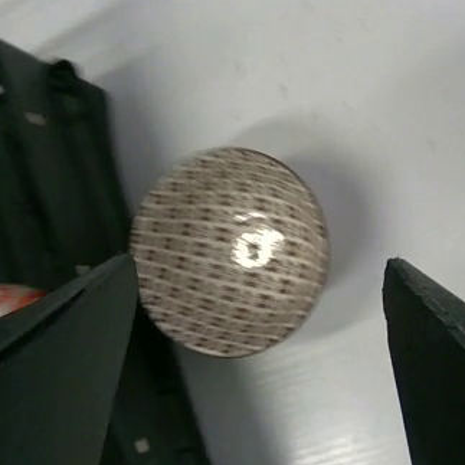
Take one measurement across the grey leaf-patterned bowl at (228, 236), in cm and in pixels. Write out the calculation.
Real span ≈ 11.5 cm
Edges: (210, 152), (252, 353)
Apparent span = √((252 − 210)² + (353 − 152)²) = 205 px
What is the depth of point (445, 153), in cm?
34.8
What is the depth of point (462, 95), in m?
0.349
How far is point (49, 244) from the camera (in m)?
0.304
